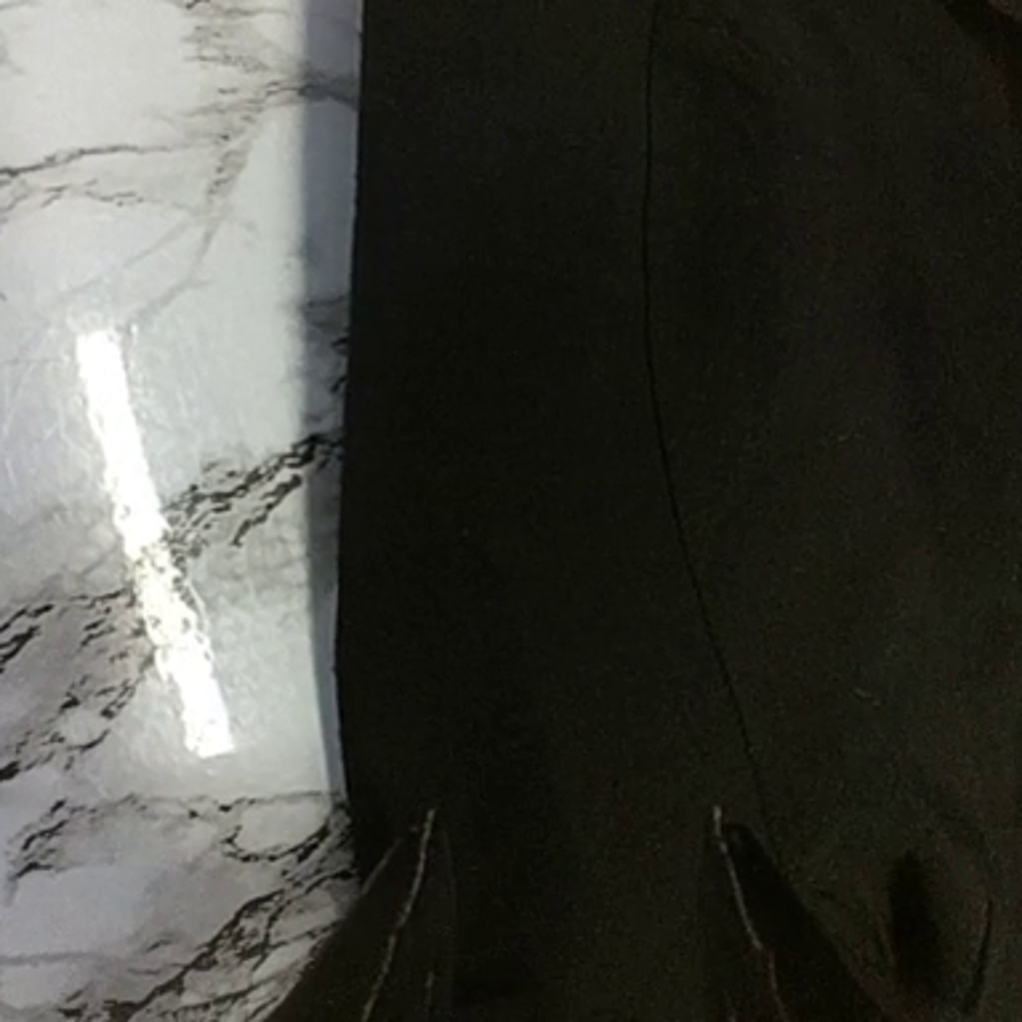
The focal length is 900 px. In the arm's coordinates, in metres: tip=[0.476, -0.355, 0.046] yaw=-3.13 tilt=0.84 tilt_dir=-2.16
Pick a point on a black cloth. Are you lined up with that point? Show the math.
Black cloth: at (831, 475)
Spot straight below the gripper: (465, 817)
Error right in the image ≈ 0.071 m
Error up in the image ≈ 0.052 m
Image right, in the arm's axes = (cos(yaw), sin(yaw)) = (cos(-3.13), sin(-3.13)) = (-1.000, -0.012)
Image up, in the arm's axes = (-sin(yaw), cos(yaw)) = (0.012, -1.000)
Move = error right · image right + error up · image up = 0.071 · (-1.000, -0.012) + 0.052 · (0.012, -1.000) = (-0.070, -0.053) m
Goal = tip + move = (0.476, -0.355) + (-0.070, -0.053) = (0.406, -0.408) m
Length of the move = √((-0.070)² + (-0.053)²) = 0.088 m
Lined up (within 0.02 m)? 0.088 ≥ 0.02, so no
